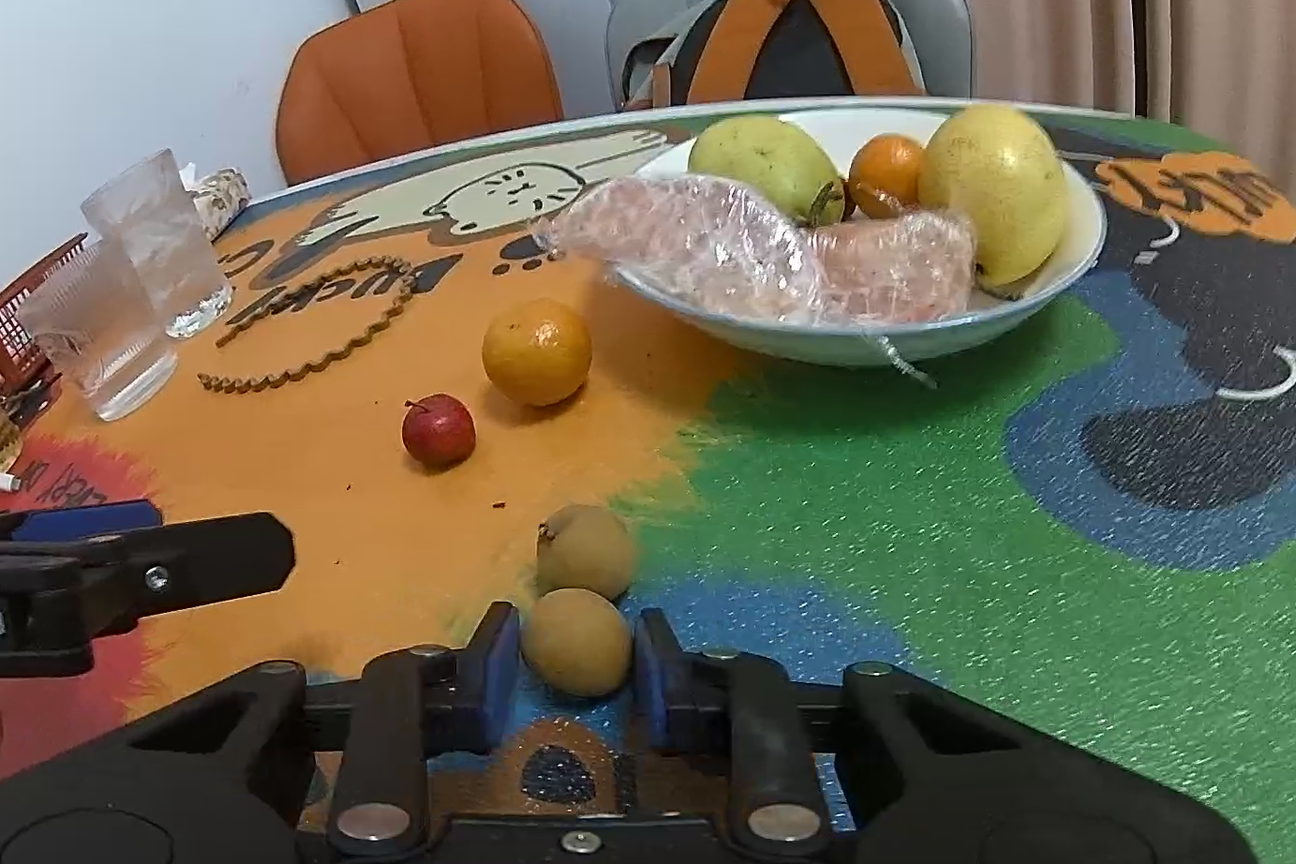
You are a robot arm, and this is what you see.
### If you set the small red fruit at column 438, row 432 next to the yellow fruit at column 537, row 348 on a table, which would be smaller?
the small red fruit

### Judging by the image, which way, down or up, should the white plate at column 839, row 132 go to reach the yellow fruit at column 537, row 348?
down

### To get the backpack at column 807, row 35 to the small red fruit at column 438, row 432, which way does it have to go in the frame: down or up?
down

### Suppose the backpack at column 807, row 35 doesn't move. Would the yellow fruit at column 537, row 348 have to travel farther from the camera or closer to the camera to reach it?
farther

### Versus the small red fruit at column 438, row 432, is the white plate at column 839, row 132 further right or further left in the image?
right

### Which horizontal direction does the yellow fruit at column 537, row 348 take toward the backpack at column 807, row 35 in this image, right or left?
right

### Is the white plate at column 839, row 132 a place that the backpack at column 807, row 35 reaches by moving closer to the camera or farther from the camera?
closer

### depth relative to the camera, the backpack at column 807, row 35 vs the small red fruit at column 438, row 432: farther or closer?
farther

